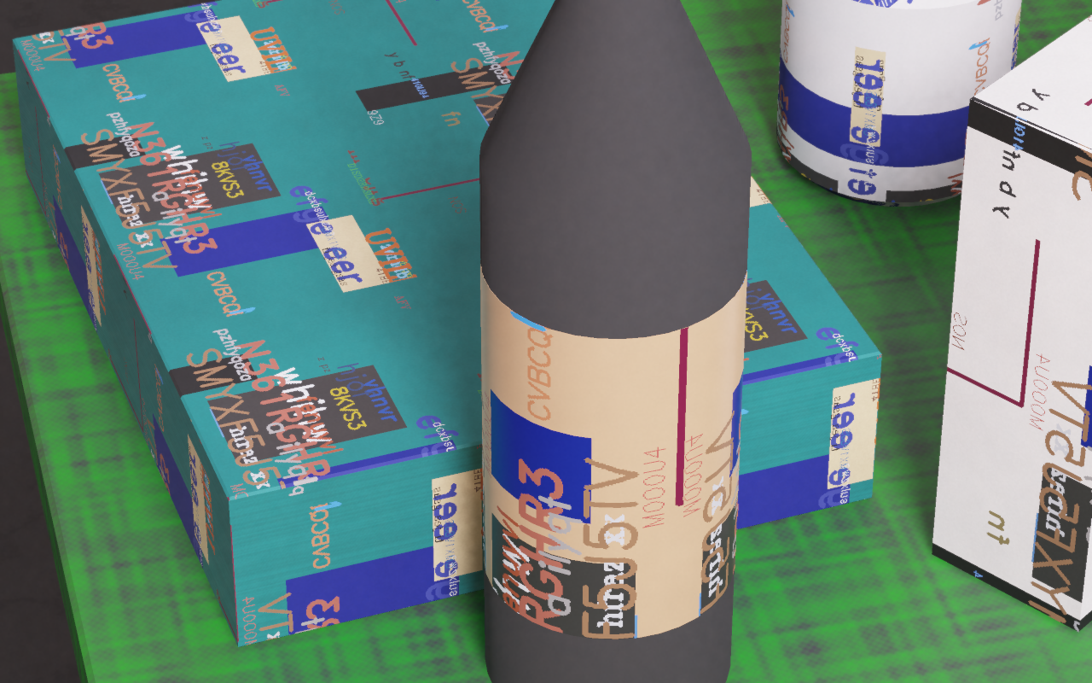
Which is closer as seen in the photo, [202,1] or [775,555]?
[775,555]

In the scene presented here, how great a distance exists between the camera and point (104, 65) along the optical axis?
1.295m

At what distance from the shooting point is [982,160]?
42.39 inches

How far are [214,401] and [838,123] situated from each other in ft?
0.938

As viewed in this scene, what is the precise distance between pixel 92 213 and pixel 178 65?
0.091 meters

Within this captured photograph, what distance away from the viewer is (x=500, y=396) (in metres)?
1.048

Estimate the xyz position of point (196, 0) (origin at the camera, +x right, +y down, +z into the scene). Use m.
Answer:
(-0.289, -0.282, 3.035)

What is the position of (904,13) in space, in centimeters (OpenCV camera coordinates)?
(12.5, -11.4, 127.5)

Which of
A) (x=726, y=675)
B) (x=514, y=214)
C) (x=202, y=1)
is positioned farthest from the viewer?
(x=202, y=1)

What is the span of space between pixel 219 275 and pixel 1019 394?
0.265m

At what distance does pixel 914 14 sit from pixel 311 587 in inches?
12.22

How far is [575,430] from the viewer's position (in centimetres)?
103.5

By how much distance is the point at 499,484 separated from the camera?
3.507 feet

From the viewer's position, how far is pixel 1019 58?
4.630ft

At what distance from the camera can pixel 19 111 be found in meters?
1.380

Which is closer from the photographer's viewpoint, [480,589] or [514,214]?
[514,214]

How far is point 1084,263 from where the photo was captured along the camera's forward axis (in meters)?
1.068

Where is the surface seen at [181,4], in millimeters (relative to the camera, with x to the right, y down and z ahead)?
(-301, -278, 3029)

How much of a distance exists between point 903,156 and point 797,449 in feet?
0.584

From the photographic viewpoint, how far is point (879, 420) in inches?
48.39

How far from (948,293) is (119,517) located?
1.003ft

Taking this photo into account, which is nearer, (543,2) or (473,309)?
(473,309)

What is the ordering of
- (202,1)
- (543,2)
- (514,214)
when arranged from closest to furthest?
1. (514,214)
2. (543,2)
3. (202,1)
